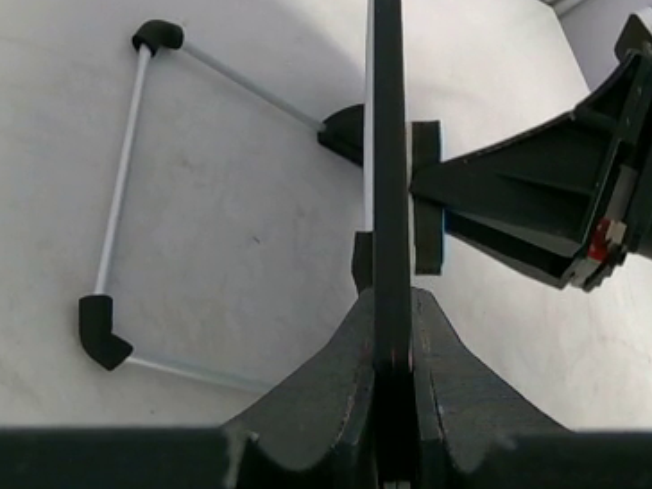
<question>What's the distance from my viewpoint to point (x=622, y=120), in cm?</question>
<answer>~29.6 centimetres</answer>
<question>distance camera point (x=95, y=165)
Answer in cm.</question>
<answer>~27.9 centimetres</answer>
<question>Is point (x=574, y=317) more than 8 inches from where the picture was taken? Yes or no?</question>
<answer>Yes</answer>
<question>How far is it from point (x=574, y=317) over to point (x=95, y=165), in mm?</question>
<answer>~391 millimetres</answer>
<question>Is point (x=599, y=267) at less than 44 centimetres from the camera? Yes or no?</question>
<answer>Yes</answer>
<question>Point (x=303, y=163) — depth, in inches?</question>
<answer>~14.5 inches</answer>
